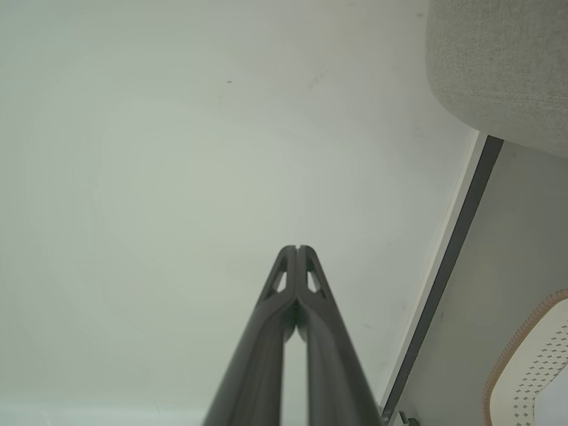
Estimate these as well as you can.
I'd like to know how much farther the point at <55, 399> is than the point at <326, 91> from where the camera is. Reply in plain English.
350 mm farther.

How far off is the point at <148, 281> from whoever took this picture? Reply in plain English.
Somewhere near 756 mm.

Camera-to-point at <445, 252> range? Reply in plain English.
731 mm, roughly.

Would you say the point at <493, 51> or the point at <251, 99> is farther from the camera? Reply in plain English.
The point at <251, 99>, by depth.

